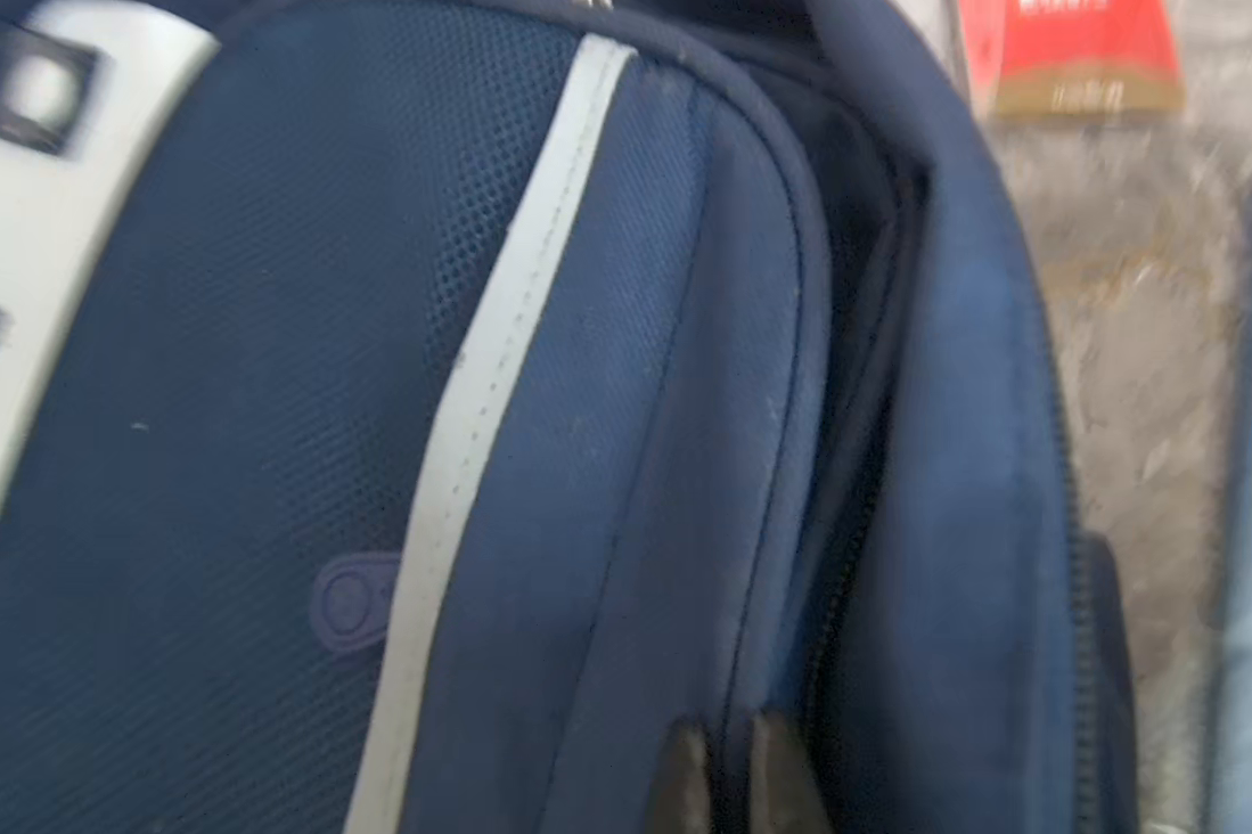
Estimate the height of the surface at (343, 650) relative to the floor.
10.2 centimetres.

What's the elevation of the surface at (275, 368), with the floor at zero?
9.9 centimetres.

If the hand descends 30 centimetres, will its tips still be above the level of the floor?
No.

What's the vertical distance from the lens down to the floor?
23.9 centimetres.

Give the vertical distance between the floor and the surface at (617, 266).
11.9 centimetres.

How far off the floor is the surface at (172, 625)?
9.5 centimetres.

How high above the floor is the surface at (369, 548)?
10.2 centimetres.

